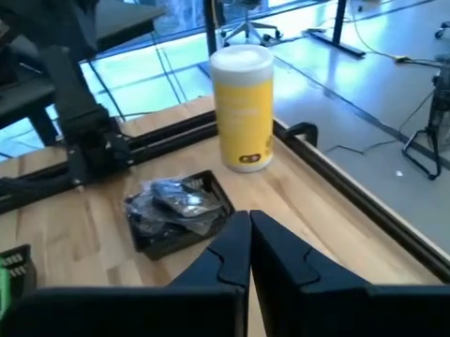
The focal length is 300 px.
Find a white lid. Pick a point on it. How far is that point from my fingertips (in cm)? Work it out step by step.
Where the fingertips would meet: at (254, 220), depth ≈ 10.9 cm
White lid: at (242, 62), depth ≈ 47.7 cm
Ahead = object depth − fingertip depth = 47.7 − 10.9 = 36.8 cm
Right of the fingertips ≈ 1.7 cm
Down from the fingertips ≈ -18.6 cm
Straight-line distance = √(ahead² + right² + down²) = √(36.8² + 1.7² + (-18.6)²) = 41.3 cm
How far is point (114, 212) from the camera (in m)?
0.55
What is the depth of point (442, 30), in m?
2.95
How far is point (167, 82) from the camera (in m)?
2.83
